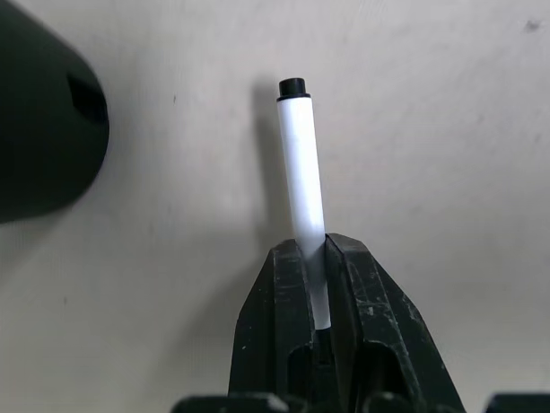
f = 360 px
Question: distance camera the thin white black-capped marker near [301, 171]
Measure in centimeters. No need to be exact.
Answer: Its depth is about 9 cm.

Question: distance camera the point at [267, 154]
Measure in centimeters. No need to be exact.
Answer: Its depth is about 11 cm.

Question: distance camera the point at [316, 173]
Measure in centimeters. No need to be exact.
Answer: Its depth is about 9 cm.

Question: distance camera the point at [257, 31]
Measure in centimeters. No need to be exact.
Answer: Its depth is about 11 cm.

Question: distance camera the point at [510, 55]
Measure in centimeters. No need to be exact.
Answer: Its depth is about 11 cm.

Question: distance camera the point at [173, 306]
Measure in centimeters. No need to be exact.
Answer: Its depth is about 12 cm.

